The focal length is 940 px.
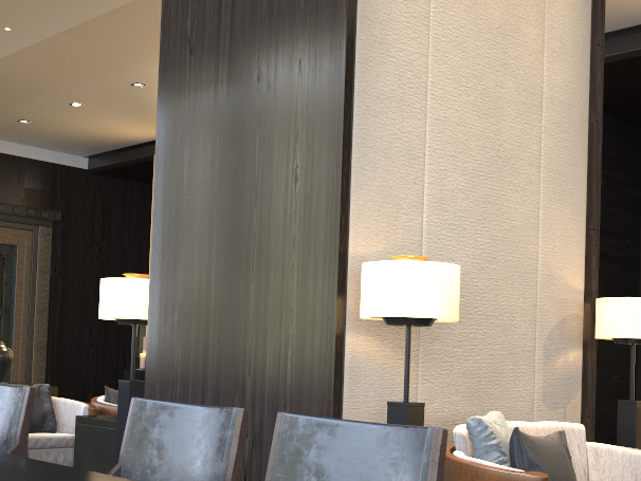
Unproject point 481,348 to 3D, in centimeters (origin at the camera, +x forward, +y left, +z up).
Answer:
(446, -76, -51)

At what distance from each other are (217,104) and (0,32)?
622cm

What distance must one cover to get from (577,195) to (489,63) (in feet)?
3.28

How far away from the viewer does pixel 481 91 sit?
4.56 metres

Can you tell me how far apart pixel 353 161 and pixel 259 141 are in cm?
49

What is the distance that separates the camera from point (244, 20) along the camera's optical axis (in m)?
4.30

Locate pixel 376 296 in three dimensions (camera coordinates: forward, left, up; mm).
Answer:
(3486, -205, -209)

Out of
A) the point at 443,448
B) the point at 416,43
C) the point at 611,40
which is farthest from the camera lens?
the point at 611,40

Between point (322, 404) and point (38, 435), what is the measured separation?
326 cm

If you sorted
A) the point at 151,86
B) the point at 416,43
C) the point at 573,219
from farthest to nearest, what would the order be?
the point at 151,86 > the point at 573,219 > the point at 416,43

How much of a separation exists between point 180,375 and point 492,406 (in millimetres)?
1501

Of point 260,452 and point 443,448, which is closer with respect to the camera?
point 443,448

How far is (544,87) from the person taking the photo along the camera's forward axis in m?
4.99

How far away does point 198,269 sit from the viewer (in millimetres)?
4336

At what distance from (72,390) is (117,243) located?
2.83 metres

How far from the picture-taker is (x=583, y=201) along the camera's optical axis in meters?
5.23

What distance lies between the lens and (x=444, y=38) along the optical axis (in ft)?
14.3

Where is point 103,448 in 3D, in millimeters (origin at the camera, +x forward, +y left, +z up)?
(5636, 1341, -1284)

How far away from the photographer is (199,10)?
14.9ft

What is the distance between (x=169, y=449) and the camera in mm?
2365

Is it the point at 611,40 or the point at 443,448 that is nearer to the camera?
the point at 443,448

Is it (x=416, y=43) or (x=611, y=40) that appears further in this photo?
(x=611, y=40)

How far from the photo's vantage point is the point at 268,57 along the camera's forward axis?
416 centimetres
